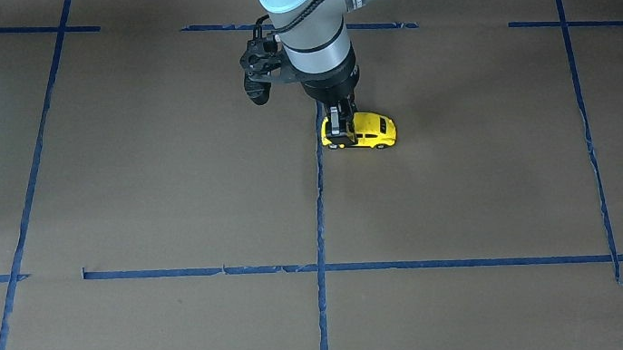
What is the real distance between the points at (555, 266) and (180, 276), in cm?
49.9
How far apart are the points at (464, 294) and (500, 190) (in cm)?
16.3
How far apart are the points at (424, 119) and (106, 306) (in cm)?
51.0
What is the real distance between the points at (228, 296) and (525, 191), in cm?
43.7
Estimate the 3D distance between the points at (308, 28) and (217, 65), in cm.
35.1
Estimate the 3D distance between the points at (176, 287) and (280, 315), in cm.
14.1
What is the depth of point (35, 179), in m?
0.869
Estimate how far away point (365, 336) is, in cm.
80.1
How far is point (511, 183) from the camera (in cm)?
90.0
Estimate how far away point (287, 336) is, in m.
0.795
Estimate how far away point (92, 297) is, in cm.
80.8
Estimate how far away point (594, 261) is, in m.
0.852
